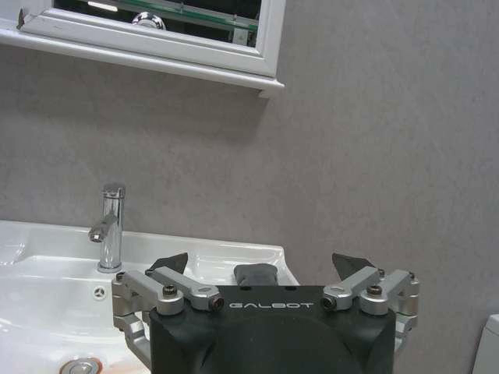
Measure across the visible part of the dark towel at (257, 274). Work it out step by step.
Physical size ≈ 9.3 cm
Endpoints: (234, 275), (277, 274)
Apparent size = √((277 − 234)² + (275 − 274)²) = 43 px
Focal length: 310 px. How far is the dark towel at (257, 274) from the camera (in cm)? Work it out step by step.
Depth = focal length × physical size ÷ apparent size = 310 × 9.3 ÷ 43 = 67.0 cm
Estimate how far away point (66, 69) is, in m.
0.67
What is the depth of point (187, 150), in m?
0.73
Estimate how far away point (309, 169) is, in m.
0.79
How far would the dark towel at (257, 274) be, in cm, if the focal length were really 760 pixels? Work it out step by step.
Depth = focal length × physical size ÷ apparent size = 760 × 9.3 ÷ 43 = 164.4 cm
